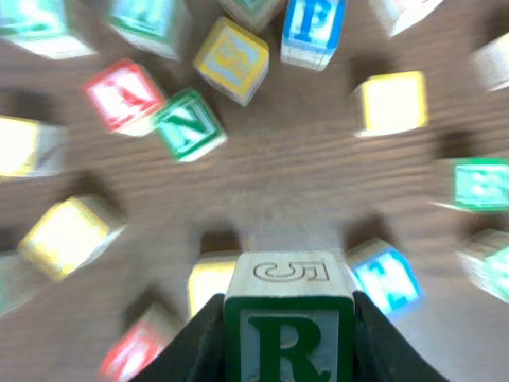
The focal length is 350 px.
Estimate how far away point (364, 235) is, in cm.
23.0
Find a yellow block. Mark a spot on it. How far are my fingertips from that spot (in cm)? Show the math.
Where the fingertips would meet: at (279, 314), depth ≈ 9.5 cm
Yellow block: at (393, 106), depth ≈ 19.6 cm
Forward = object depth - fingertip depth = 19.6 - 9.5 = 10.1 cm
Right of the fingertips ≈ 6.4 cm
Down from the fingertips ≈ -8.2 cm
Straight-line distance = √(forward² + right² + down²) = √(10.1² + 6.4² + (-8.2)²) = 14.5 cm
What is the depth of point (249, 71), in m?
0.190
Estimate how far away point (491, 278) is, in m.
0.208
